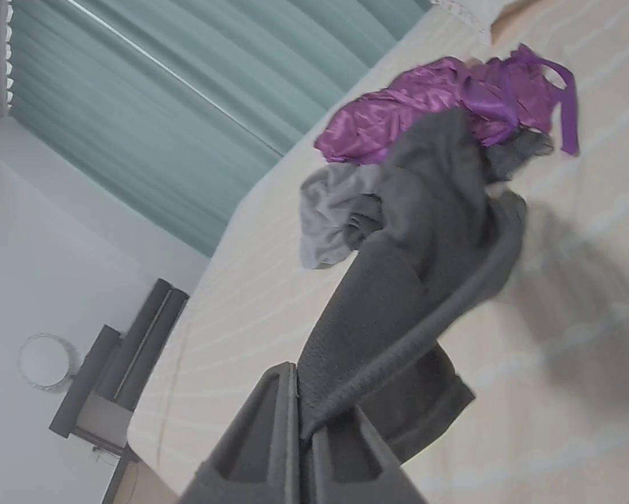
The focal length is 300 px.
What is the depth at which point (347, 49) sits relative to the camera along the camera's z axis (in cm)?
128.4

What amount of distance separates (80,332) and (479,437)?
3121mm

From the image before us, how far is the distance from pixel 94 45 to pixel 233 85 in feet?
3.539

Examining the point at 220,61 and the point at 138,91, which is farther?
the point at 138,91

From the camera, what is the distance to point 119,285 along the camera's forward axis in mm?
2602

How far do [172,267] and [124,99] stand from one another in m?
1.627

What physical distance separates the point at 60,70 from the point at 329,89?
2.089 meters

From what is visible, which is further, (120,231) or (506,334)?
(120,231)

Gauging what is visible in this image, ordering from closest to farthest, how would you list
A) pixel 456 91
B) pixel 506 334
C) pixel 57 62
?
pixel 506 334 → pixel 456 91 → pixel 57 62

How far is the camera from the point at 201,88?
5.143 ft

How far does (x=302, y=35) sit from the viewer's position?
126.3cm

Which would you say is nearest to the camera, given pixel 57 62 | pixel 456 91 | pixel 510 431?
pixel 510 431

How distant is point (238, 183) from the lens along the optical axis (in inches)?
84.43

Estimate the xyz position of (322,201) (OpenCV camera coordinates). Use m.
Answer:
(0.013, -0.079, 0.469)

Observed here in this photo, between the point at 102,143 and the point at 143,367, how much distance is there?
1954 millimetres

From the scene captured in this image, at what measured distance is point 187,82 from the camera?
1544 mm

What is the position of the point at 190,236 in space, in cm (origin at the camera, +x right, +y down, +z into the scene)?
(-122.6, -13.8, 279.6)

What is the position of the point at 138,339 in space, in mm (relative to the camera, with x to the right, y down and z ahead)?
(-1534, 810, 2344)

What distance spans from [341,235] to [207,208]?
221.7 centimetres

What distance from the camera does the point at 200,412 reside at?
602mm

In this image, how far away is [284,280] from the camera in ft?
2.104

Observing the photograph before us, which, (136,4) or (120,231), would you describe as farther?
(120,231)

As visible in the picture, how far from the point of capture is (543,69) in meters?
0.291
